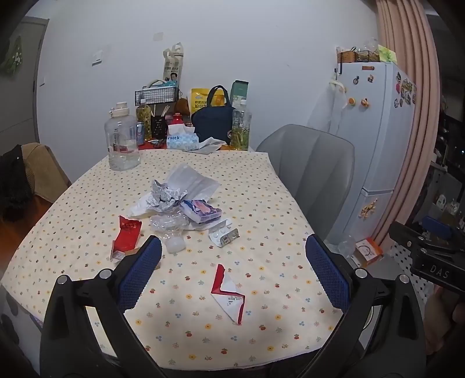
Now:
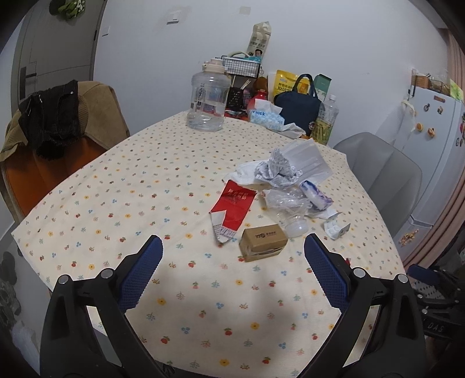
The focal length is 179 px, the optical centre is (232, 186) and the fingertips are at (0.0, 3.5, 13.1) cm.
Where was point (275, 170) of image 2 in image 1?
[157, 198]
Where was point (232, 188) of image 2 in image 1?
[123, 222]
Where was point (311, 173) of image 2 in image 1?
[198, 190]
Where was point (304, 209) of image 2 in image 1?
[181, 226]
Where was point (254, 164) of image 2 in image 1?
[148, 195]
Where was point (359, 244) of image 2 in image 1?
[255, 245]
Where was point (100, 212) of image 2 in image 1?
[49, 256]
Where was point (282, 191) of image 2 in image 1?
[167, 214]
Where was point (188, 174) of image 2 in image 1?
[103, 215]
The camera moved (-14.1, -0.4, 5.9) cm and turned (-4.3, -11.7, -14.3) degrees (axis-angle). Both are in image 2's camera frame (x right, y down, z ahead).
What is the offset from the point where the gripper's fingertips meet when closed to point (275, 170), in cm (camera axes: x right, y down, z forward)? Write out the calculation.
In image 1: (157, 198)
Lens distortion: too large to triangulate
Estimated depth ≈ 27.7 cm
Right of the camera ≈ 6.9 cm
Down from the camera ≈ -2.5 cm
From the fingertips = (right, down, depth) - fingertips = (6.9, -2.5, 27.7) - (0.0, 3.5, 13.1) = (6.9, -6.0, 14.6) cm
Between the fingers? no
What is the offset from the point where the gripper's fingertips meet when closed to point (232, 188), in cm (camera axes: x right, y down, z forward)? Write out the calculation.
In image 1: (123, 222)
Lens distortion: too large to triangulate
Estimated depth ≈ 25.0 cm
Right of the camera = (x - centre x) × depth / focal length = (232 - 232) × 25.0 / 179 = 0.0 cm
Down from the camera = (y - centre y) × depth / focal length = (188 - 186) × 25.0 / 179 = 0.3 cm
From the fingertips = (right, down, depth) - fingertips = (0.0, 0.3, 25.0) - (0.0, 3.5, 13.1) = (0.0, -3.2, 11.9) cm
Between the fingers? no
